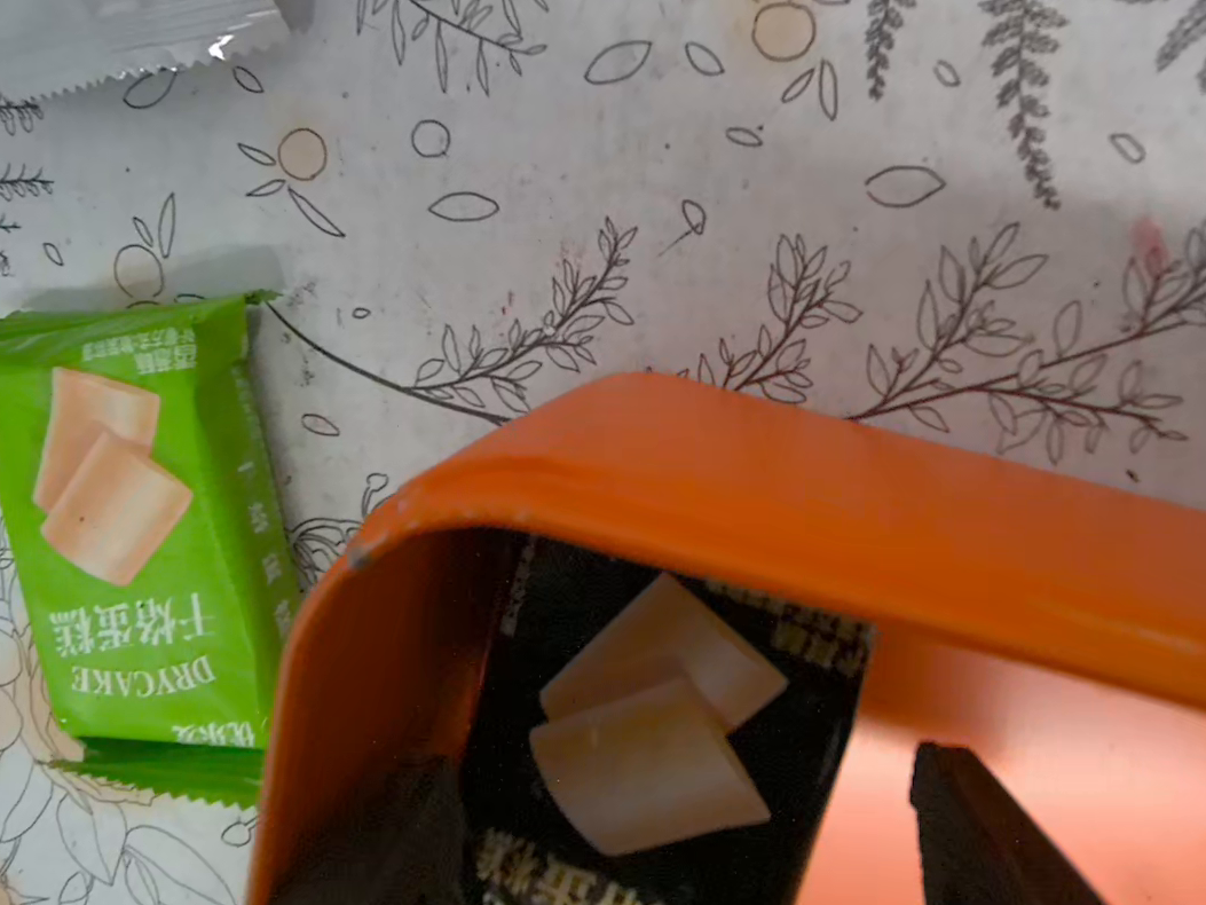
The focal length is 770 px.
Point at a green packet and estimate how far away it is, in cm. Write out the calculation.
Location: (127, 448)
Opposite edges: (117, 311), (167, 792)
Span in pixels = √((167 − 117)² + (792 − 311)²) = 484 px
Real span ≈ 7.5 cm
Depth = focal length × real span / span in pixels = 770 × 7.5 / 484 = 11.9 cm
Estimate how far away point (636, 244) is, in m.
0.12
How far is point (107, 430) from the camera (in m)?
0.12
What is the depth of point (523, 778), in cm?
9.1
